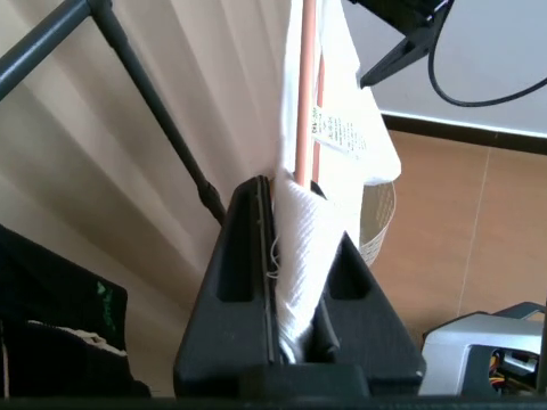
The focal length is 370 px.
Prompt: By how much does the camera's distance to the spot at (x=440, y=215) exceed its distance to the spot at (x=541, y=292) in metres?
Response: It's 0.22 m farther away.

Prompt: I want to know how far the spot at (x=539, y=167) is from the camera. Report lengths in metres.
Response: Roughly 1.41 m.

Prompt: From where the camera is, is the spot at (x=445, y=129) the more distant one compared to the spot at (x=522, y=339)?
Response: yes

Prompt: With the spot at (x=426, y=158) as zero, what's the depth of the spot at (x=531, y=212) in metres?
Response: Something like -0.21 m.

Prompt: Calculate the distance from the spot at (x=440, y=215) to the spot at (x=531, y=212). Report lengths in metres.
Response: Straight line: 0.29 m.

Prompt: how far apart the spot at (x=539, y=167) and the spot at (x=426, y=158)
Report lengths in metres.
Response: Roughly 0.38 m in a straight line.

